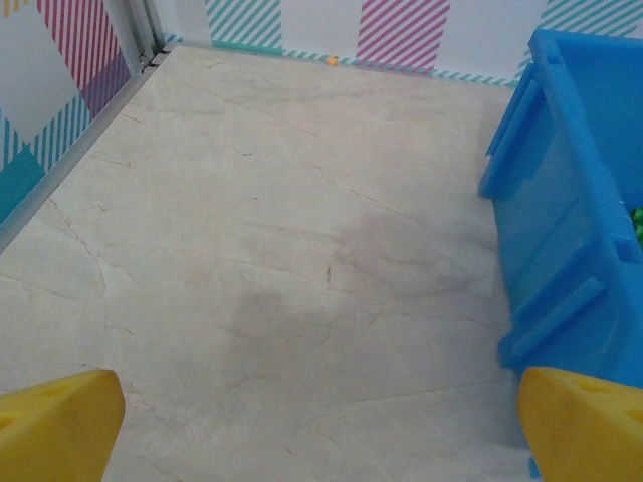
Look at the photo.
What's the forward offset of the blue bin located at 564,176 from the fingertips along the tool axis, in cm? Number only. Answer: 12.1
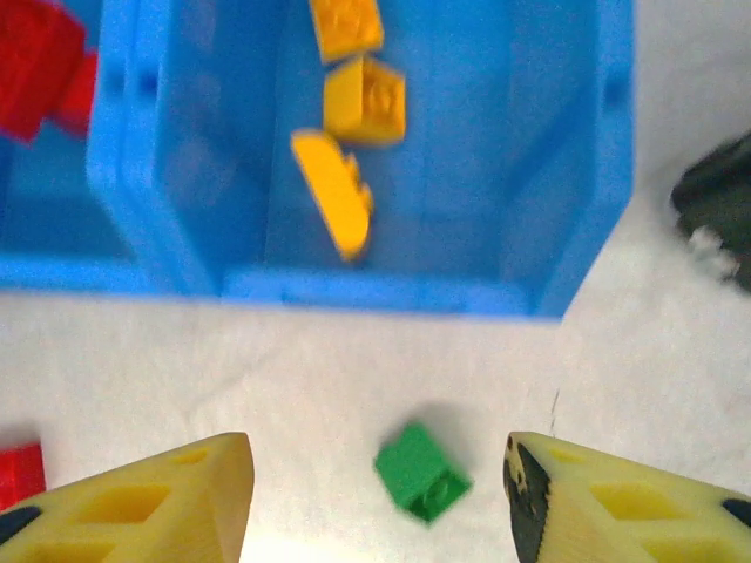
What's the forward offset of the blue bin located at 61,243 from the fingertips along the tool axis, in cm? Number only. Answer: 17.2
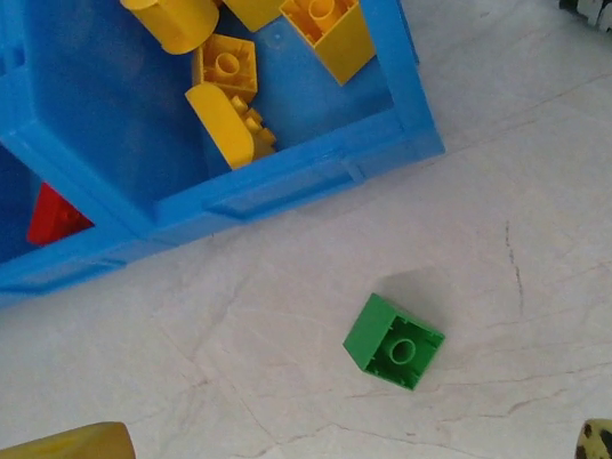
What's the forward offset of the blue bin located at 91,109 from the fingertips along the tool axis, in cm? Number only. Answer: 14.4
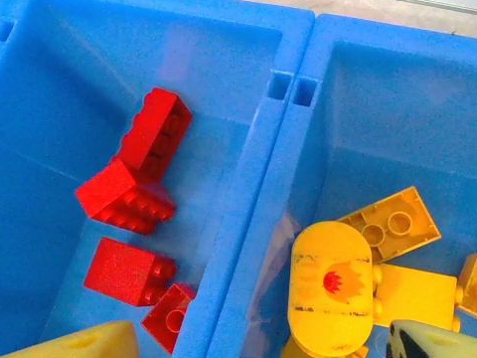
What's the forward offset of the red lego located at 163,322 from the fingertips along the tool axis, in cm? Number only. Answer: 10.6
